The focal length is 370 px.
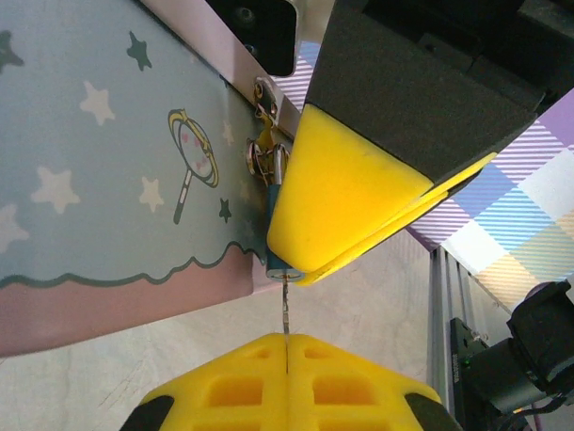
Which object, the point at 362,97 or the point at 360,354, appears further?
the point at 360,354

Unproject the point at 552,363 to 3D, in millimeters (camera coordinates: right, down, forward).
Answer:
(240, 134, 331)

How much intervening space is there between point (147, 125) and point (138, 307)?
33mm

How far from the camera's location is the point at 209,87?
0.090 m

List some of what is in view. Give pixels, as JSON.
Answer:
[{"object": "padlock", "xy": [273, 200]}, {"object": "key", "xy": [287, 313]}]

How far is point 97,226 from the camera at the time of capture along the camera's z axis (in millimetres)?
56

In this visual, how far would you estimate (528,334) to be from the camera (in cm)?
35.9

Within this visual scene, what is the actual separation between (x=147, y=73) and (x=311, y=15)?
0.354 feet

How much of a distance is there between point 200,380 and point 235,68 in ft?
0.257

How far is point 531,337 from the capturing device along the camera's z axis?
0.356 meters

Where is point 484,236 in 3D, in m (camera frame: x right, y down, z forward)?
(0.357, 0.038, 0.667)

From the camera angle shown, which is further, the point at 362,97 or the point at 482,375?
the point at 482,375

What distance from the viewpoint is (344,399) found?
7.4 cm

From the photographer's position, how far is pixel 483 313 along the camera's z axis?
59.4 centimetres

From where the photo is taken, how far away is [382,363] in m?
0.344

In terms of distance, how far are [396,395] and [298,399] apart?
1.7 cm

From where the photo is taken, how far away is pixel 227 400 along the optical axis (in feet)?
0.242

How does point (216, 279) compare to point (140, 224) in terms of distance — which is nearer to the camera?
point (140, 224)
